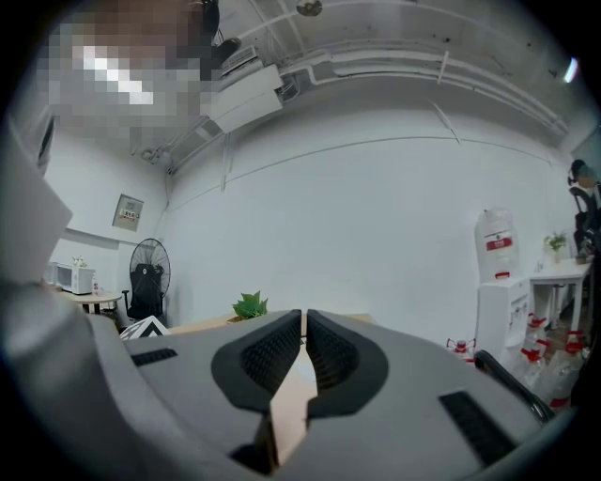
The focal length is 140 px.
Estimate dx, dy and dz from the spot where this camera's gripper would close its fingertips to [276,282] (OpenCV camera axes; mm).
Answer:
(-217, 284, 997)

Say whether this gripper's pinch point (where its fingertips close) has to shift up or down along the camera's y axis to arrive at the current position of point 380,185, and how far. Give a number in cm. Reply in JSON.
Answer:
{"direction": "up", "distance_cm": 47.4}

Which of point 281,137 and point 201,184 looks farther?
point 201,184

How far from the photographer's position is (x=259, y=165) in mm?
1411

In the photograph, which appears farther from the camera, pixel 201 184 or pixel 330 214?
pixel 201 184

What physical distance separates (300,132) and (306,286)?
5.076ft

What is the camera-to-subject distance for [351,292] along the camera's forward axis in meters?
0.914

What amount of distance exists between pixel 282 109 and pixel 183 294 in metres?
2.874

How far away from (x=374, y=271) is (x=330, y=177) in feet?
2.681

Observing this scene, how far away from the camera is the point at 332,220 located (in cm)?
104.5

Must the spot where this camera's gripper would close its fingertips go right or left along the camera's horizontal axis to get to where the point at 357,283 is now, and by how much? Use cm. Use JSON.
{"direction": "right", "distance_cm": 36.8}

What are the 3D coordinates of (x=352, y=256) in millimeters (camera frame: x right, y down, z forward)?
(336, 115, 955)

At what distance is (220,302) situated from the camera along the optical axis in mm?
1259

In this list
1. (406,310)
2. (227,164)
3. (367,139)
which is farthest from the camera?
(227,164)

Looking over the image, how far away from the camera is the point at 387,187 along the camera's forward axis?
953mm

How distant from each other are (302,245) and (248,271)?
21.93 inches

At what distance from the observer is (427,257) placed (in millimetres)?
782

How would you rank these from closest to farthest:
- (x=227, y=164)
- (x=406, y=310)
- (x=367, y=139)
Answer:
(x=406, y=310) → (x=367, y=139) → (x=227, y=164)

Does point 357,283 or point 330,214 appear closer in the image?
point 357,283

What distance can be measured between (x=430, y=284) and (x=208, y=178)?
2700mm

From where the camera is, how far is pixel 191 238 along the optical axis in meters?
1.603

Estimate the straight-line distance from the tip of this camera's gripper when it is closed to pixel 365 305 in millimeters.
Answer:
954

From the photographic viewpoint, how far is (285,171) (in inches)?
50.14

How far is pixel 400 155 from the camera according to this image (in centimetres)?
95.2

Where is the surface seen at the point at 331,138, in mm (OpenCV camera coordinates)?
(259, -990, 1193)

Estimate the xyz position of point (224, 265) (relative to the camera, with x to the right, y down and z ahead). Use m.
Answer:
(-0.802, 0.252, 1.312)

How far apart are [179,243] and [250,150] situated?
65.00 inches
